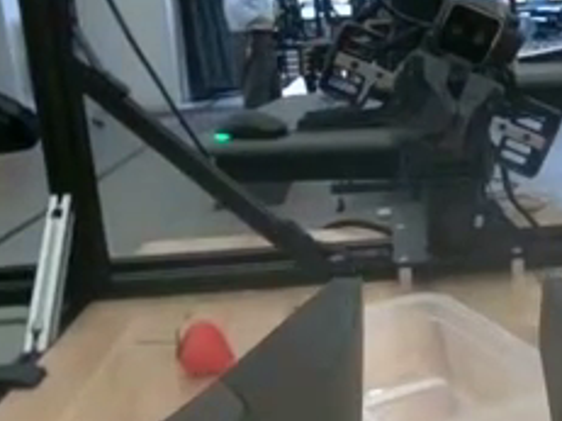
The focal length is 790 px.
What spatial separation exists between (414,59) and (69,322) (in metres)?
0.40

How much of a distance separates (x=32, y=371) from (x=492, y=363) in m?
0.36

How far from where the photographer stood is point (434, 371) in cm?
56.3

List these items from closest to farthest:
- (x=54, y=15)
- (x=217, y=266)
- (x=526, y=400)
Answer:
1. (x=526, y=400)
2. (x=54, y=15)
3. (x=217, y=266)

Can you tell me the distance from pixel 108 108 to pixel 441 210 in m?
0.33

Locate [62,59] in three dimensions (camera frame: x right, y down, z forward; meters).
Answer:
(-0.197, -0.140, 0.750)

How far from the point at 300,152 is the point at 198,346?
574 millimetres

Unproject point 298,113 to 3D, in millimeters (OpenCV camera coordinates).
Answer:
(32, -161, 1299)

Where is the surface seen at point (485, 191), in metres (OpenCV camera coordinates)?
(0.201, -0.019, 0.753)

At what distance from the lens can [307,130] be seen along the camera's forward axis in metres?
1.22

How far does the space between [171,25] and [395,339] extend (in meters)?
5.38

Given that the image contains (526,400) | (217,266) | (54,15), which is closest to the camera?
(526,400)

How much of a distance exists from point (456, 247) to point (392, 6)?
24.5 cm

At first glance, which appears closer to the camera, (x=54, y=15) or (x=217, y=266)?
(x=54, y=15)

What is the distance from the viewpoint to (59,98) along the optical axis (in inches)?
29.87

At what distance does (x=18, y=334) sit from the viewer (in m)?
0.79

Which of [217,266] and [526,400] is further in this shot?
[217,266]

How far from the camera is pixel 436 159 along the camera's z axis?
2.437 feet

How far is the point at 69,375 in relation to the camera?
2.131ft

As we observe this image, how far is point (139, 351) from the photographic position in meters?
0.68

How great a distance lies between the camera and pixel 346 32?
597 mm

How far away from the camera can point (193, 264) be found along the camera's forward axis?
2.739 feet

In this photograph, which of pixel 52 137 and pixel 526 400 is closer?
pixel 526 400
